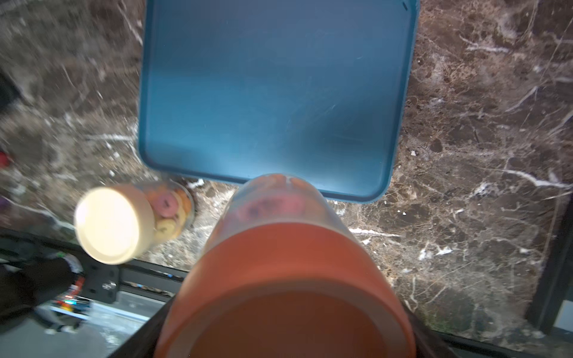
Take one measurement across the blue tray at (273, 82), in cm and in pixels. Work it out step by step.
Real span ~ 38.5 cm
Opposite edges: (141, 80), (403, 102)
Span in pixels = sqrt((403 - 141)**2 + (102 - 80)**2) = 263 px
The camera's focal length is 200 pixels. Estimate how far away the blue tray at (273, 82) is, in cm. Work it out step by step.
Distance = focal length * real span / span in pixels = 200 * 38.5 / 263 = 29.3 cm
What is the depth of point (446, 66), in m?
0.261
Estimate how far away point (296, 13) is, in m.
0.277
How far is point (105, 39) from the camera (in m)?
0.320
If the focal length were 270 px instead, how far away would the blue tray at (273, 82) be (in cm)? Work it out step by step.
Distance = focal length * real span / span in pixels = 270 * 38.5 / 263 = 39.5 cm
